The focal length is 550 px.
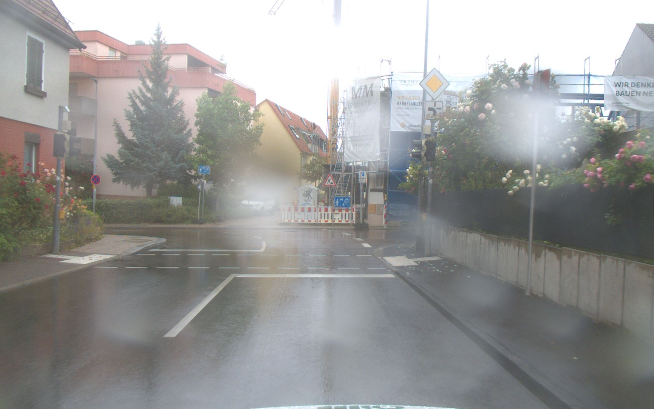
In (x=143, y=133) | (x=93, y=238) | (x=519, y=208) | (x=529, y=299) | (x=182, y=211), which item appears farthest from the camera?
(x=143, y=133)

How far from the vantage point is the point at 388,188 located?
2936cm

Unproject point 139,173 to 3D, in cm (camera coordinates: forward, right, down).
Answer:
(3436, -1207, -162)

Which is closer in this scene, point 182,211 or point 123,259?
point 123,259

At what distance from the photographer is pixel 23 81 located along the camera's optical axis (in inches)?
633

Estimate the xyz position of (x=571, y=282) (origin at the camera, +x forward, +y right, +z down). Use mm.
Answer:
(7251, 3154, 1014)

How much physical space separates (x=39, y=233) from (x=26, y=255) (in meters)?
1.26

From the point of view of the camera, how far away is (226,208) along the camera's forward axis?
39.1 m

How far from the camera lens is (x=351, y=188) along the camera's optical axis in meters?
36.3

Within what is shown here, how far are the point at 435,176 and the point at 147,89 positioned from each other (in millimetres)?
25843

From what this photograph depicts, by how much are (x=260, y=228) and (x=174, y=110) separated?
11.2 m

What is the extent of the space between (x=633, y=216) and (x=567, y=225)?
1.56 meters

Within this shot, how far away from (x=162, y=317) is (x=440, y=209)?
30.5ft

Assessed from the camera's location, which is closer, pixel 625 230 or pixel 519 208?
pixel 625 230

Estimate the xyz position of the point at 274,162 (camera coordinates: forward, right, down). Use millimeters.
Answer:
(57833, -6088, -3933)

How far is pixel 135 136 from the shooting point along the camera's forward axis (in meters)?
36.4

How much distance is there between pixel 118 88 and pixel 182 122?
8.05m

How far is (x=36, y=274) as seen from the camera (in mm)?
10866

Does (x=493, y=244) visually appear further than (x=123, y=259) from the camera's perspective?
No

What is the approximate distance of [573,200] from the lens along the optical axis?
747cm

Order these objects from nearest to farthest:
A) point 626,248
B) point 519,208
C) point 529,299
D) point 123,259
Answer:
point 626,248 < point 529,299 < point 519,208 < point 123,259

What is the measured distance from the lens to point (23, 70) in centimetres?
1602

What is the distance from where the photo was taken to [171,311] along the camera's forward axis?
766 centimetres
